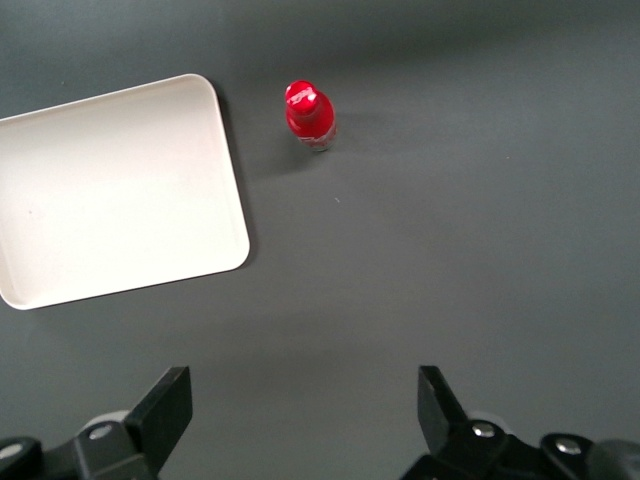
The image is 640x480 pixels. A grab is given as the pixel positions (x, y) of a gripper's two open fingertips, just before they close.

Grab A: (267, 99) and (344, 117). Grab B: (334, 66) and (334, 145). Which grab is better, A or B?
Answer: A

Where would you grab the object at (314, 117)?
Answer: [[271, 131], [344, 90]]

